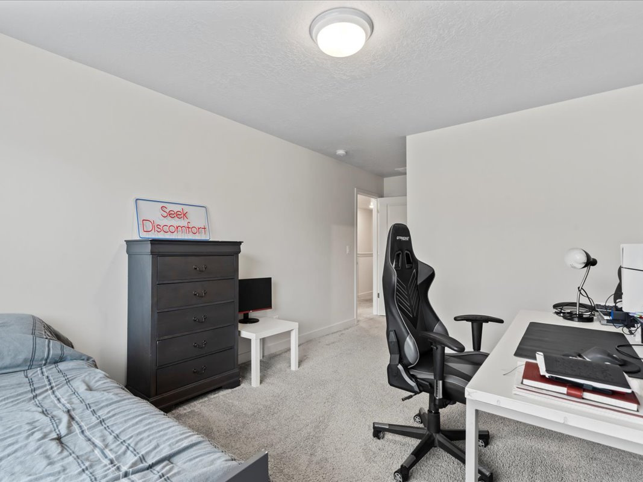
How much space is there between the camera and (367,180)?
5.74 m

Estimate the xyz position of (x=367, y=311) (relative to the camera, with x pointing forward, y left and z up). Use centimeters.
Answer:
(635, -87, -133)

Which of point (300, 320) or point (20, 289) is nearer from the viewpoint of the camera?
point (20, 289)

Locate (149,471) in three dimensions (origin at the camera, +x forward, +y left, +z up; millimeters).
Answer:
(980, 503, -675)

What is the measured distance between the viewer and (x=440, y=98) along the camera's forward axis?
118 inches

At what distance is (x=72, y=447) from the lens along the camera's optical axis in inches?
43.2

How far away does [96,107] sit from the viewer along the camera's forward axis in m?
2.48

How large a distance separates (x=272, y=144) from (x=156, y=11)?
84.7 inches

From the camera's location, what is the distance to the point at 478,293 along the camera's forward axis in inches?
138

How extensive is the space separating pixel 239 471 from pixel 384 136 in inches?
146

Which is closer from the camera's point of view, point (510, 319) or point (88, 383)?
point (88, 383)

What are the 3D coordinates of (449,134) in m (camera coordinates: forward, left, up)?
(3.71, -1.41, 1.18)

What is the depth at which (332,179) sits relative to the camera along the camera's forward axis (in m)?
4.89

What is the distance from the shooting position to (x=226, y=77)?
257 centimetres

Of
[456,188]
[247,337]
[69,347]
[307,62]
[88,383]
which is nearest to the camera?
[88,383]

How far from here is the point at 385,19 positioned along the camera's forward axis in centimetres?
193

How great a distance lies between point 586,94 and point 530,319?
2085mm

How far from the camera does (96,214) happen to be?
2481 mm

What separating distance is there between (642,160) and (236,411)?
12.4 ft

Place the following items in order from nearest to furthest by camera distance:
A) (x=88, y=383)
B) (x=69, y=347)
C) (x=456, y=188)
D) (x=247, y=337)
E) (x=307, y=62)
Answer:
(x=88, y=383) → (x=69, y=347) → (x=307, y=62) → (x=247, y=337) → (x=456, y=188)

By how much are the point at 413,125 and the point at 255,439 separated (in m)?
3.26

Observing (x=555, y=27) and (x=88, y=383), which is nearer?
(x=88, y=383)

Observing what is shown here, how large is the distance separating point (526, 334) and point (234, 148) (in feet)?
9.87
